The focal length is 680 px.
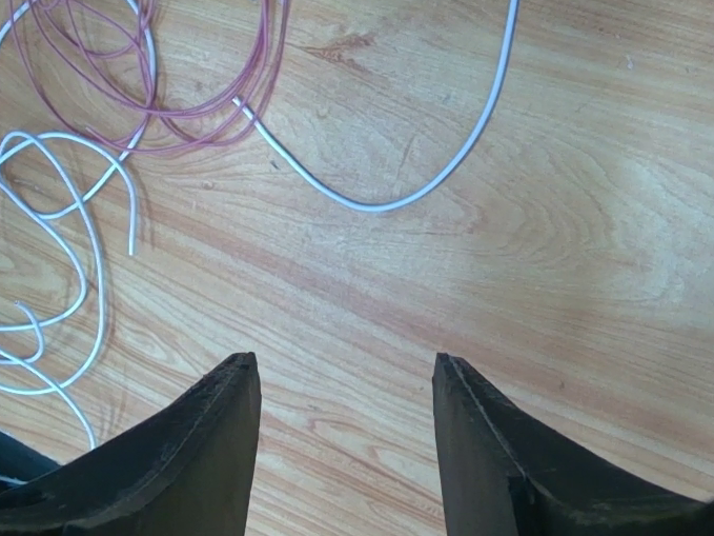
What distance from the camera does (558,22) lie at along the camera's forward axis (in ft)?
0.645

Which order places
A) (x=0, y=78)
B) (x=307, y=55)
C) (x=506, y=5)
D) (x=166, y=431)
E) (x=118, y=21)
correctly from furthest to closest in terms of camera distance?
(x=0, y=78) → (x=118, y=21) → (x=307, y=55) → (x=506, y=5) → (x=166, y=431)

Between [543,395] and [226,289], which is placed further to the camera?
[226,289]

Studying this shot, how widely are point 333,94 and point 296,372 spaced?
9.9cm

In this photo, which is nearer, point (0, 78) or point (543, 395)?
point (543, 395)

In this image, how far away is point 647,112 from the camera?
19.4 cm

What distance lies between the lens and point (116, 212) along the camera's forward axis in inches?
10.23

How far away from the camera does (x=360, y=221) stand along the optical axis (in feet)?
0.749

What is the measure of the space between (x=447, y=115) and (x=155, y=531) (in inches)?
6.58

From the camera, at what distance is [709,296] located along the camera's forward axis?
197 mm

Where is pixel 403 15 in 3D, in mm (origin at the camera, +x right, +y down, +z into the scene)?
(14, -77, 211)

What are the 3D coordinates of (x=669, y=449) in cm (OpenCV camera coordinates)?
(9.7, 5.6, 20.9)

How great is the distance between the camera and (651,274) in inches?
7.92

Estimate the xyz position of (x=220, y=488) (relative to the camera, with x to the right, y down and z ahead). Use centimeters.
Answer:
(-2.1, 3.4, 10.3)

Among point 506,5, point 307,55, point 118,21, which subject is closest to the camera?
point 506,5

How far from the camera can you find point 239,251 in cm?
24.5

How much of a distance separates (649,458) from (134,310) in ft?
0.633

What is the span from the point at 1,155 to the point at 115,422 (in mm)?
118

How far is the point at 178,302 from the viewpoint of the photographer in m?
0.259

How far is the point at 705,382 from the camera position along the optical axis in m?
0.202

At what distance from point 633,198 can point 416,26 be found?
8.3cm

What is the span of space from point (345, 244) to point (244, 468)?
117 millimetres

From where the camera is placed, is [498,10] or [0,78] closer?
[498,10]
